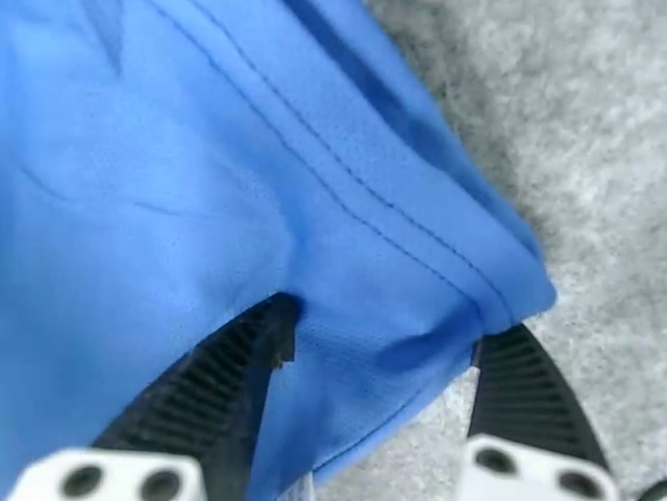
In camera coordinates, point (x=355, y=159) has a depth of 0.101 m.
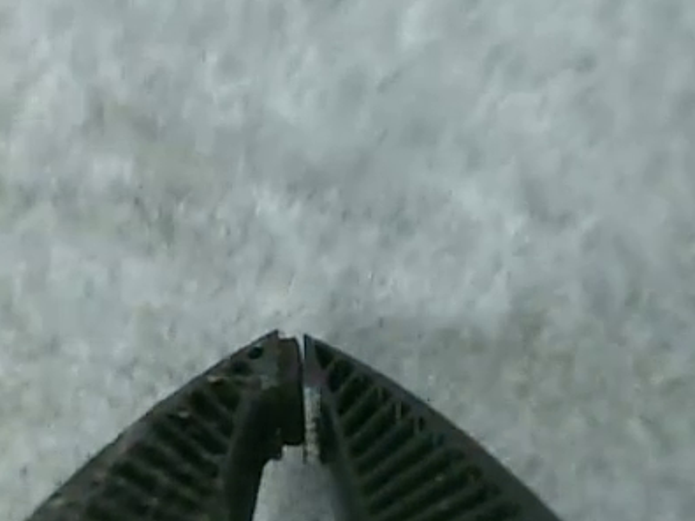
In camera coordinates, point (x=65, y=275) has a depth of 0.143 m.
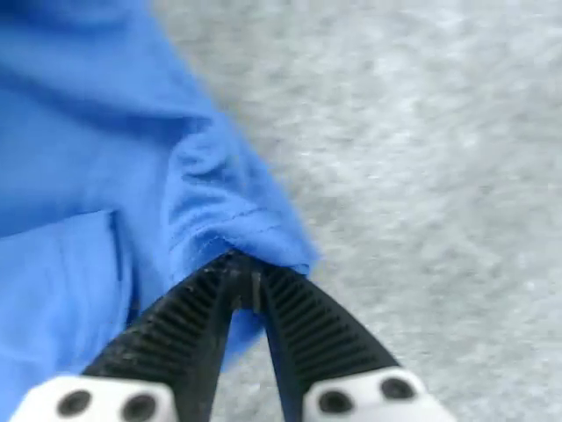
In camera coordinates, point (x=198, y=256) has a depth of 0.138 m.
